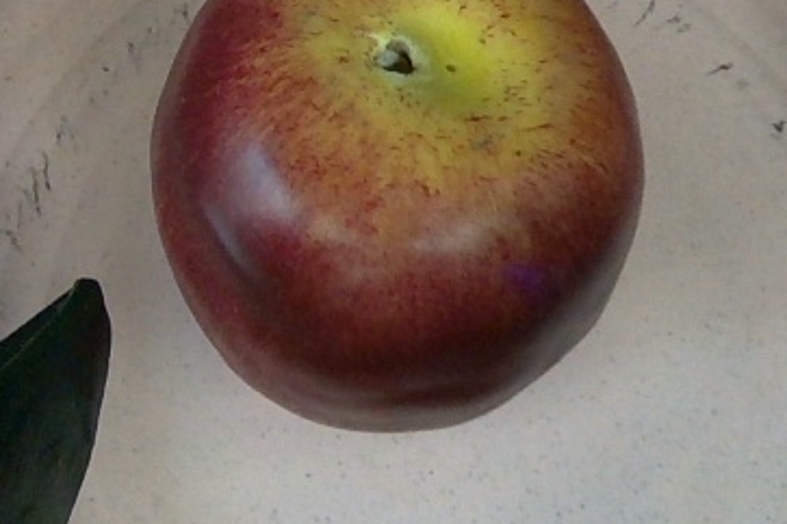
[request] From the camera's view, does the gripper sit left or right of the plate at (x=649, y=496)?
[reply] left
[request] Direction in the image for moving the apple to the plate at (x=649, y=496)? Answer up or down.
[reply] down
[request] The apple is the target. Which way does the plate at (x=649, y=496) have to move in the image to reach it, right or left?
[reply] left
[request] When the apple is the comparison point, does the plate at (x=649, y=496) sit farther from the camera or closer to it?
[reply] farther
